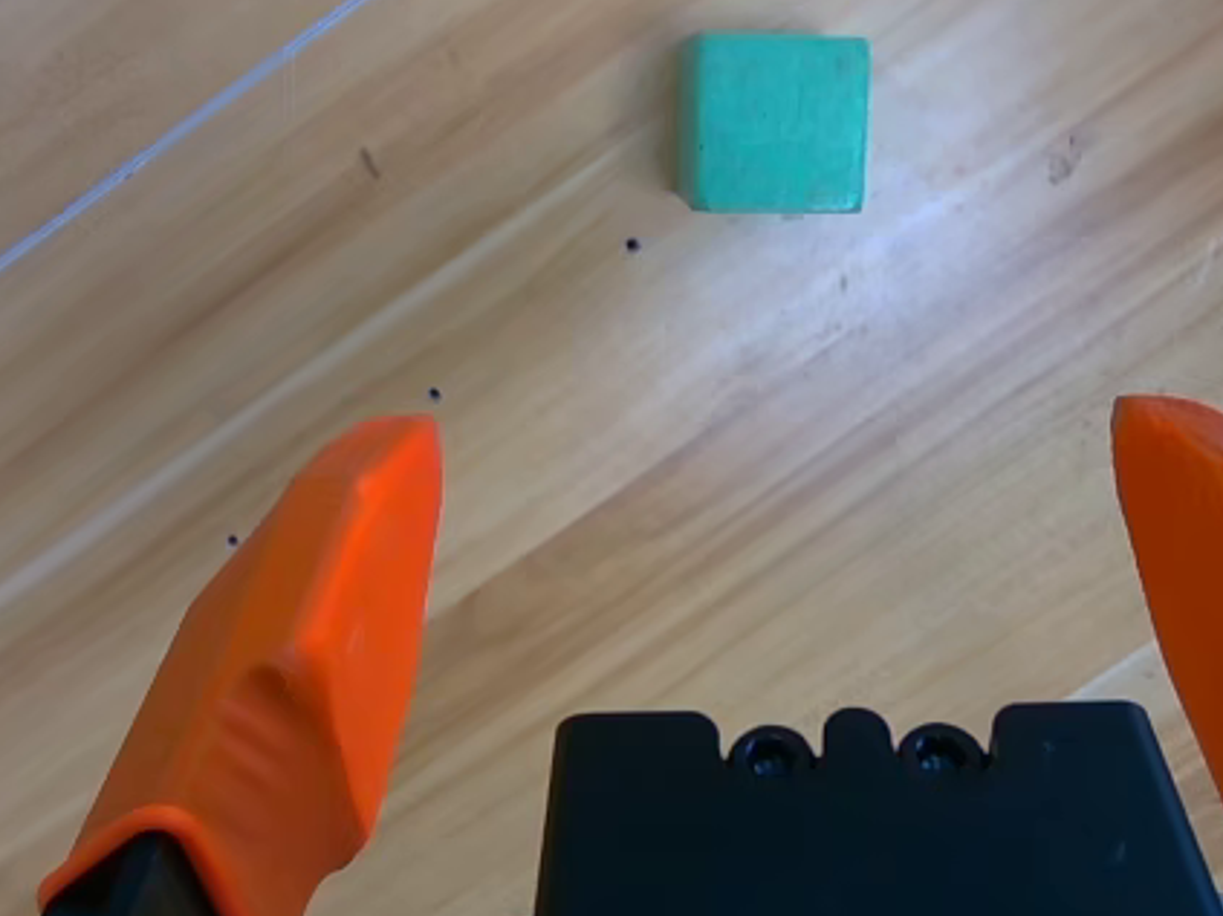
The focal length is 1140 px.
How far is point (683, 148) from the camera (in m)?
0.282
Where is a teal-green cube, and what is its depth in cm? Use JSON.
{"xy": [779, 102], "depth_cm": 26.0}
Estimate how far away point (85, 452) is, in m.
0.302
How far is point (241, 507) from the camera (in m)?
0.311
